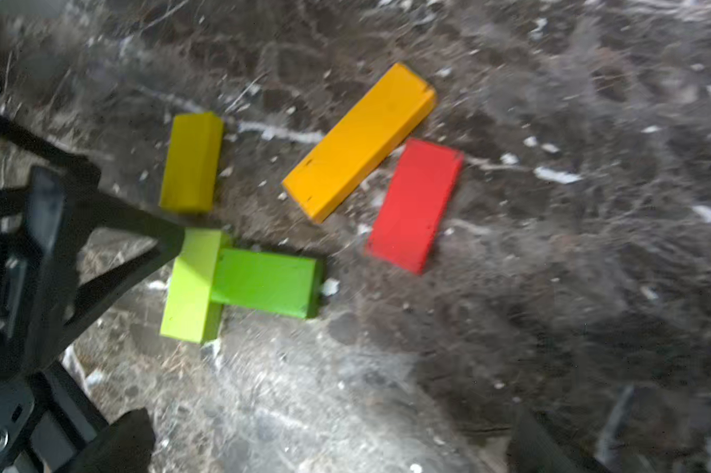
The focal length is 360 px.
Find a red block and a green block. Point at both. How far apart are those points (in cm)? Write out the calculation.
Red block: at (429, 166), depth ≈ 18.0 cm
Green block: at (262, 282), depth ≈ 19.5 cm
Difference across the image ≈ 10.3 cm
Depth difference = 19.5 − 18.0 = 1.5 cm
Straight-line distance = √(difference across the image² + depth difference²) = √(10.3² + 1.5²) = 10.4 cm
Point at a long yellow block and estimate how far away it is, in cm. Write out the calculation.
Location: (393, 106)
Opposite edges: (299, 205), (421, 79)
Size in the image = √((421 − 299)² + (205 − 79)²) = 175 px
Physical size ≈ 9.1 cm
Distance from the camera = focal length × physical size ÷ size in the image = 360 × 9.1 ÷ 175 = 18.7 cm
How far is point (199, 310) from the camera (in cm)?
20.4
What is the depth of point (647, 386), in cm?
14.8
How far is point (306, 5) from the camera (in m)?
0.245
